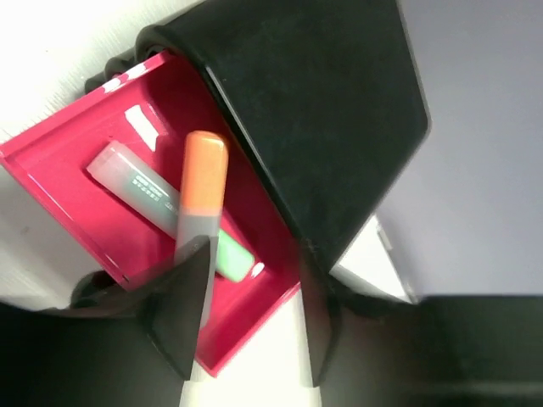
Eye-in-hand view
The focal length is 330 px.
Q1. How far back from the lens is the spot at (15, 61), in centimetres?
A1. About 25 centimetres

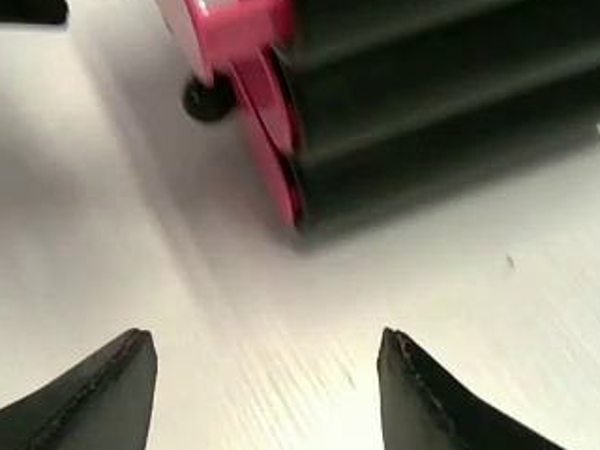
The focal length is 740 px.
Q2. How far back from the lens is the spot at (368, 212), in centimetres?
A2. About 38 centimetres

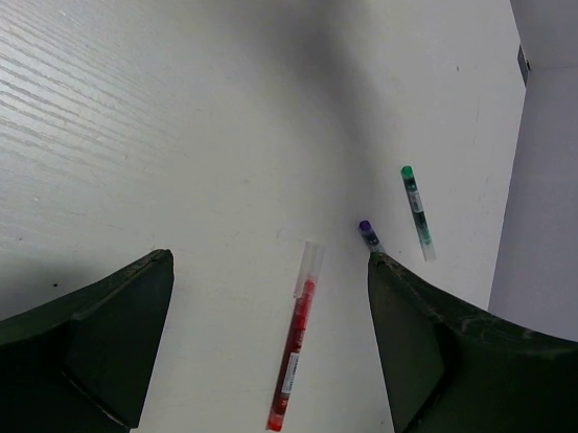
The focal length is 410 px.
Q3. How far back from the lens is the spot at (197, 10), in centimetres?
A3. About 22 centimetres

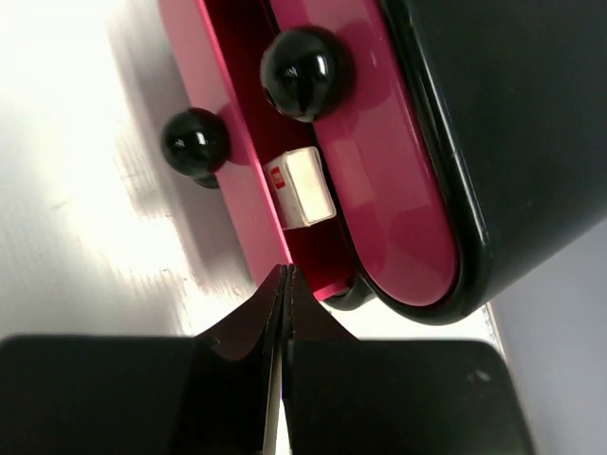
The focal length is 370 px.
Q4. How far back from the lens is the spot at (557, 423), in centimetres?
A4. About 37 centimetres

